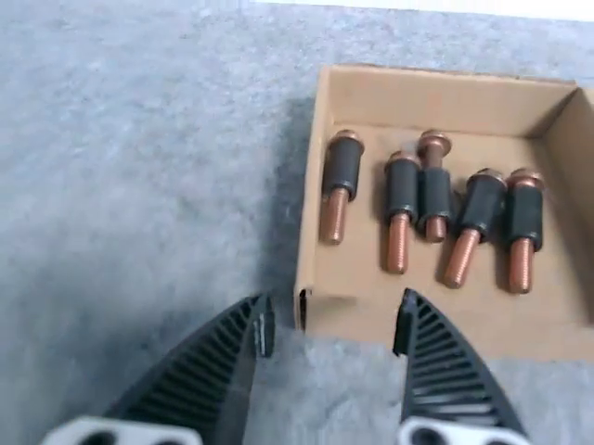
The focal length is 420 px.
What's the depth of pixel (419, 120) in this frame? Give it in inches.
Its depth is about 10.3 in.
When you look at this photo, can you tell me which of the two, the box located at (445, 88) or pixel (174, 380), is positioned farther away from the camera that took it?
The farther one is the box located at (445, 88).
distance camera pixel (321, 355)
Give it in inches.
That's 6.9 in.
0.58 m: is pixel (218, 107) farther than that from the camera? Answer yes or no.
No
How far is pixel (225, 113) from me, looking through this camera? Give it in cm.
Looks like 27.3 cm.
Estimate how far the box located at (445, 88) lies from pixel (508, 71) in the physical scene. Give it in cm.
Roughly 10.7 cm.
